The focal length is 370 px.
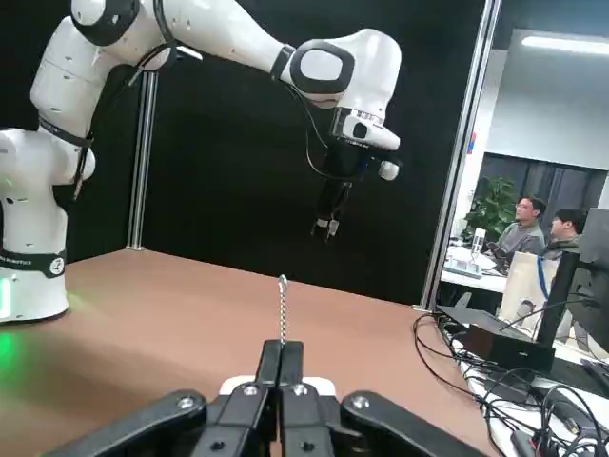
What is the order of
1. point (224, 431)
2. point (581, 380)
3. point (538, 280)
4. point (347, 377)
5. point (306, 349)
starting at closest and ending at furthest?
1. point (224, 431)
2. point (347, 377)
3. point (306, 349)
4. point (581, 380)
5. point (538, 280)

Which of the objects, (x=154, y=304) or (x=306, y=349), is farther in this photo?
(x=154, y=304)

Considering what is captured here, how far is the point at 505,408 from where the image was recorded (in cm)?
76.8

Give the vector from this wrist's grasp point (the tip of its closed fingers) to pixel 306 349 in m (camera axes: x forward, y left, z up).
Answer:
(0.732, -0.011, -0.234)

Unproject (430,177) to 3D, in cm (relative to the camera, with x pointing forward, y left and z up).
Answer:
(127.9, -43.4, 18.3)

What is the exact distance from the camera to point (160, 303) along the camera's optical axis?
101.5 centimetres

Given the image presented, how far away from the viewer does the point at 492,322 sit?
1.109 metres

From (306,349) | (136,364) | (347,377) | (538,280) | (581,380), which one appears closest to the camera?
(136,364)

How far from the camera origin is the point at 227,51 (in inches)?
25.91

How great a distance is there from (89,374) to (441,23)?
1.361 meters

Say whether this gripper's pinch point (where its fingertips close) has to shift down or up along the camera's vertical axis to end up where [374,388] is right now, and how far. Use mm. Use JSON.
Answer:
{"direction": "down", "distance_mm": 277}

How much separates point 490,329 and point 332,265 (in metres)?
0.585

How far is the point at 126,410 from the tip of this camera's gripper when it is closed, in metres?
0.557

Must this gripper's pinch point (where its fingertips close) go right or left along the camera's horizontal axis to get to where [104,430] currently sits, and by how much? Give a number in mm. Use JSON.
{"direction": "left", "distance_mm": 42}

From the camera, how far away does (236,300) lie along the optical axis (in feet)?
3.732

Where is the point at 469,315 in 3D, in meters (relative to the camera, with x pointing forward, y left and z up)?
(1.189, -0.531, -0.277)

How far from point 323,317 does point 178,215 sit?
74.2 centimetres

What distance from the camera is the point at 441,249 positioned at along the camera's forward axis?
131.1 centimetres

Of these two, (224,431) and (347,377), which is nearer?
(224,431)

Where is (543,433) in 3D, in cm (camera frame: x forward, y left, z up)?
(61.4, -39.9, -34.2)

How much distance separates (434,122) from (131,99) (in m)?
1.092

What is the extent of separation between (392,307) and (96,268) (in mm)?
1020

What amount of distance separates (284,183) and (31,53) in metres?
0.809

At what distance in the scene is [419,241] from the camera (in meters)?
1.319

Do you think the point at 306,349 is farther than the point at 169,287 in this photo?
No

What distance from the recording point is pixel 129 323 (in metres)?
0.866

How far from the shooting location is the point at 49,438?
0.502 metres
